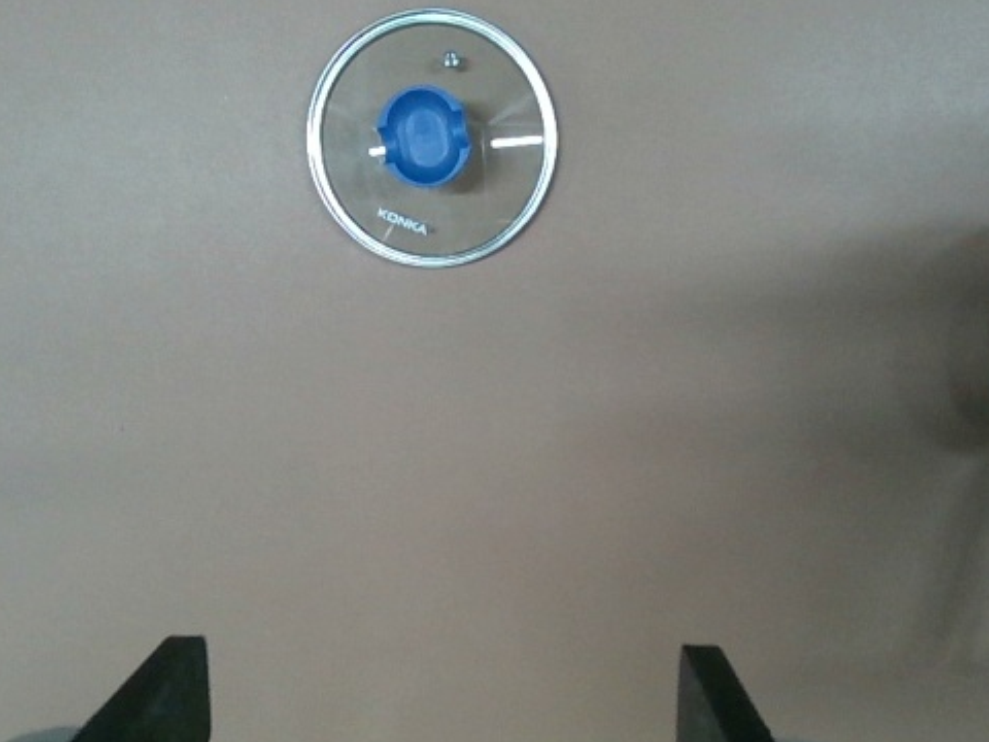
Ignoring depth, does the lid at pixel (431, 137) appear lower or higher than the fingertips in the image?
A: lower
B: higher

B: higher

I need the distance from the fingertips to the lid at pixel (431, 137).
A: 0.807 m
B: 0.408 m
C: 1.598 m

B: 0.408 m

